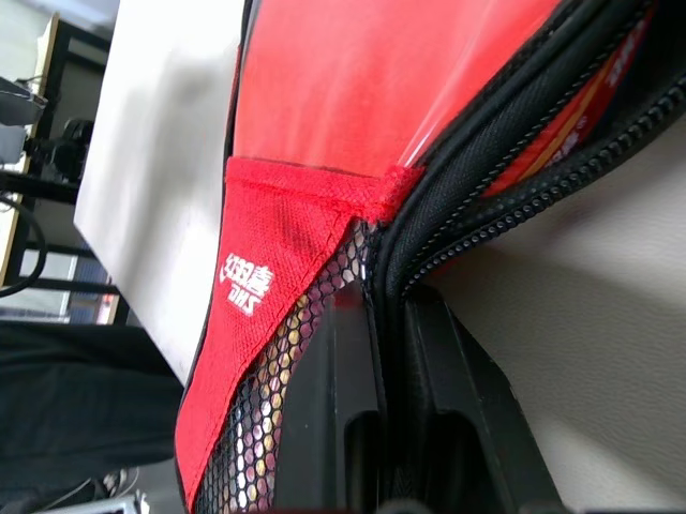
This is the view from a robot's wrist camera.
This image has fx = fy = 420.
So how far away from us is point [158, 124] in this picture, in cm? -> approximately 35.6 cm
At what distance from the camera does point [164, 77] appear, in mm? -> approximately 361 mm
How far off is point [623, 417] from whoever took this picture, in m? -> approximately 0.083 m
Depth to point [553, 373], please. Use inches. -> approximately 3.6 in
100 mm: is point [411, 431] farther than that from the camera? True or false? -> false
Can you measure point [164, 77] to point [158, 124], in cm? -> approximately 4.3 cm
